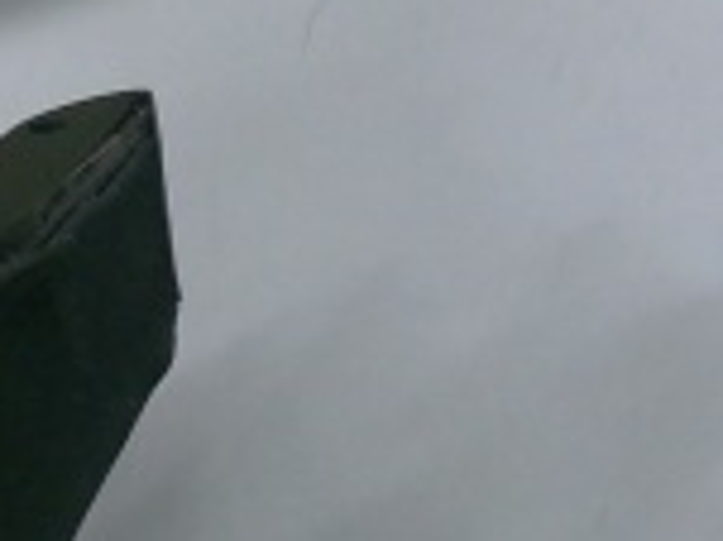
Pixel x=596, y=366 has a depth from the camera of 12.6 centimetres.
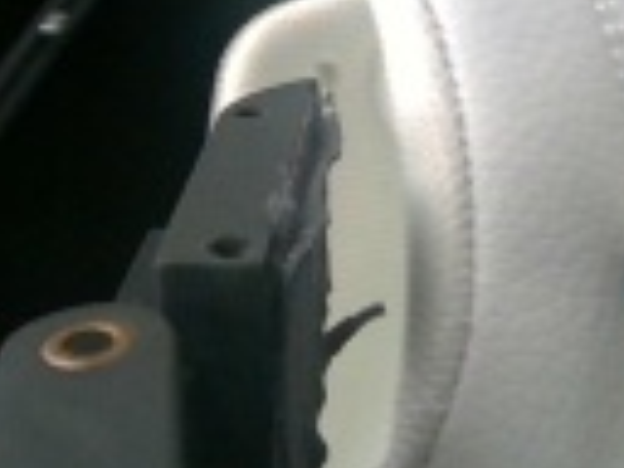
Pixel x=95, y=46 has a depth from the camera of 118.6 centimetres.
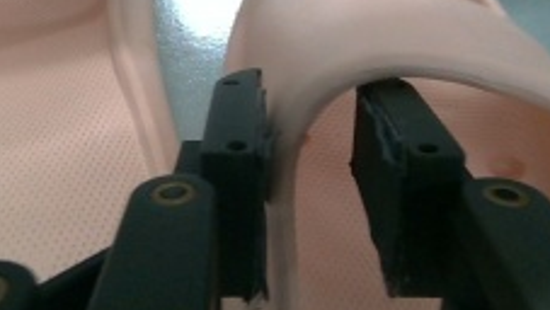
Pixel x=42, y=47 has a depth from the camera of 17.6 centimetres.
